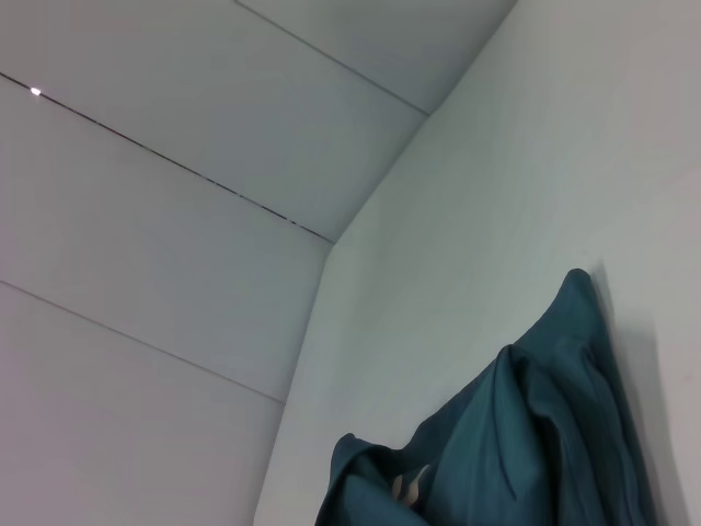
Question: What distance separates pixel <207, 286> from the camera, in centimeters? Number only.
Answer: 117.5

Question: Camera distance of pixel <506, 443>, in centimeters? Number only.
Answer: 35.4

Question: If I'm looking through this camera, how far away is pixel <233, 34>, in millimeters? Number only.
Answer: 1042

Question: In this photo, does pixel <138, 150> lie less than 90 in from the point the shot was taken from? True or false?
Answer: True

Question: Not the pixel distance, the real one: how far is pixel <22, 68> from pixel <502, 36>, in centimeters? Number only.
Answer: 80.9

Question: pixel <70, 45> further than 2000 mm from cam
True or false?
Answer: False

